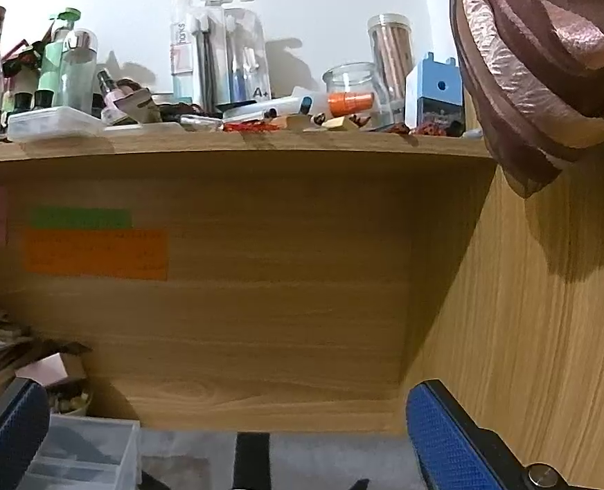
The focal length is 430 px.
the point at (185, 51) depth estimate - 46.9cm
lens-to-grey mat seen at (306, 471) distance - 43.4cm
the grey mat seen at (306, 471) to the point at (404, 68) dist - 47.5cm
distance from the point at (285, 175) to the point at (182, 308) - 21.2cm
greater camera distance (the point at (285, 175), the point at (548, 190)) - The point at (285, 175)
